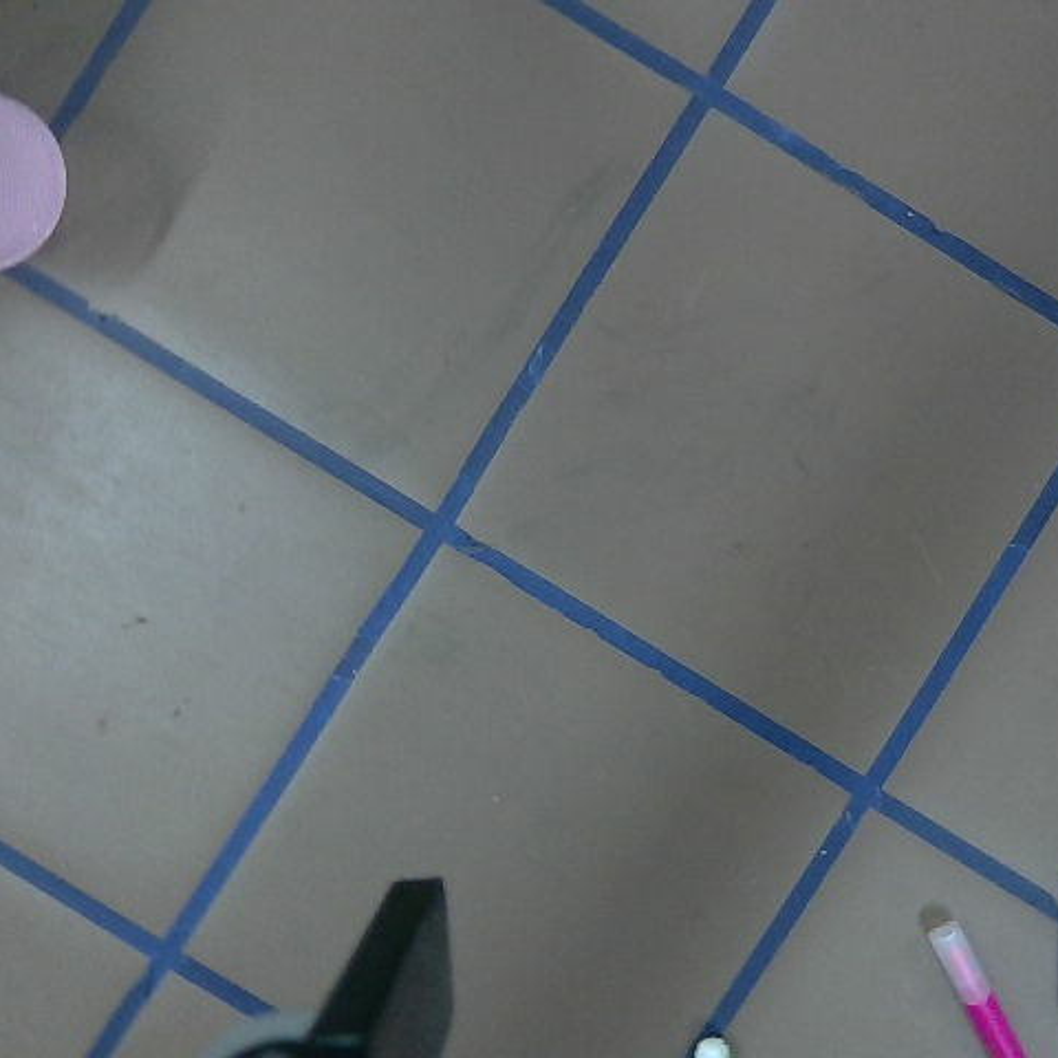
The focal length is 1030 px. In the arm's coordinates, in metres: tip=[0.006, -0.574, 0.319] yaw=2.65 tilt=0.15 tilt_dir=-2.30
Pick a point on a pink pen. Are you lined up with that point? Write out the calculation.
Pink pen: at (948, 942)
Spot straight below the gripper: (677, 673)
Error right in the image: about 0.124 m
Error up in the image: about -0.128 m
Image right, in the arm's axes = (cos(yaw), sin(yaw)) = (cos(2.65), sin(2.65)) = (-0.882, 0.472)
Image up, in the arm's axes = (-sin(yaw), cos(yaw)) = (-0.472, -0.882)
Move = error right * image right + error up * image up = 0.124 * (-0.882, 0.472) + (-0.128) * (-0.472, -0.882) = (-0.049, 0.171) m
Target = tip + move = (0.006, -0.574) + (-0.049, 0.171) = (-0.043, -0.403) m
Distance to move = sqrt((-0.049)^2 + 0.171^2) = 0.178 m
Lined up (within 0.02 m)? 0.178 >= 0.02, so no
